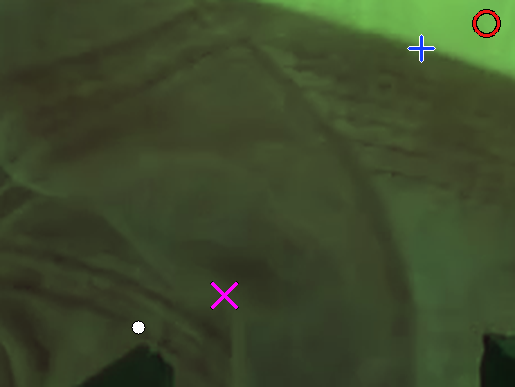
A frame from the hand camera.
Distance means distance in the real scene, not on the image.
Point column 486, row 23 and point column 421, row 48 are 1.5 centimetres apart.
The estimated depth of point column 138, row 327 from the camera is 16.8 centimetres.
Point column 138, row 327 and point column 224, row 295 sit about 2.2 centimetres from each other.
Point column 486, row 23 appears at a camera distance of 15.9 centimetres.
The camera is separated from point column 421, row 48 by 15.9 centimetres.
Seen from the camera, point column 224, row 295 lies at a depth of 16.6 centimetres.
